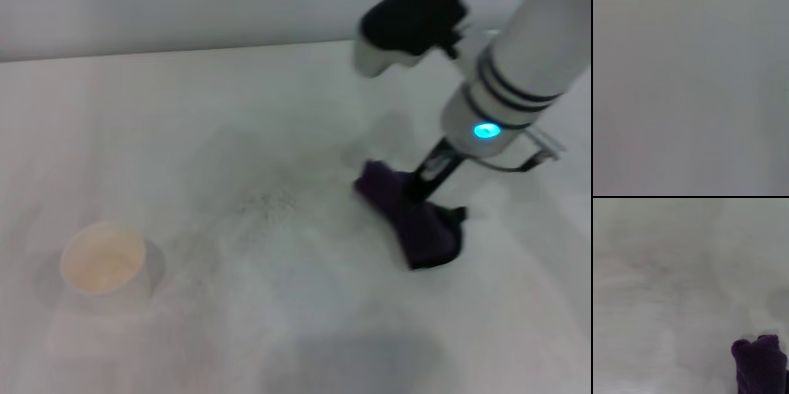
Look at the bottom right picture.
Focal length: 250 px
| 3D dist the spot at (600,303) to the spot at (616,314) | 23 millimeters |
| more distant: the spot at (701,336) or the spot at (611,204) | The spot at (611,204) |
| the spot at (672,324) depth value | 277 millimeters |
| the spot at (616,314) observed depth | 285 millimeters |
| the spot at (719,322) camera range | 273 millimeters |
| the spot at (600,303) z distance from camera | 290 millimeters |
